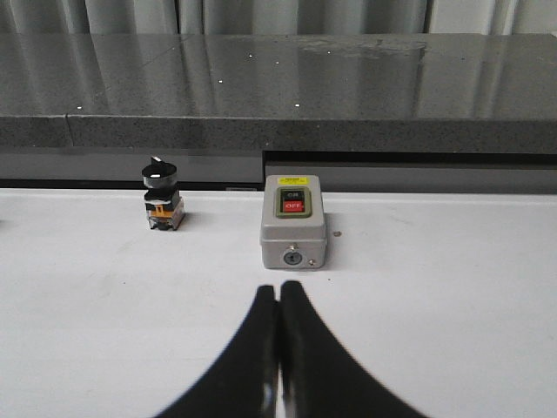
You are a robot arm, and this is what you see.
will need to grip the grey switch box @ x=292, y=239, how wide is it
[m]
roughly 0.055 m

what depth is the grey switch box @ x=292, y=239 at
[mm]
roughly 375 mm

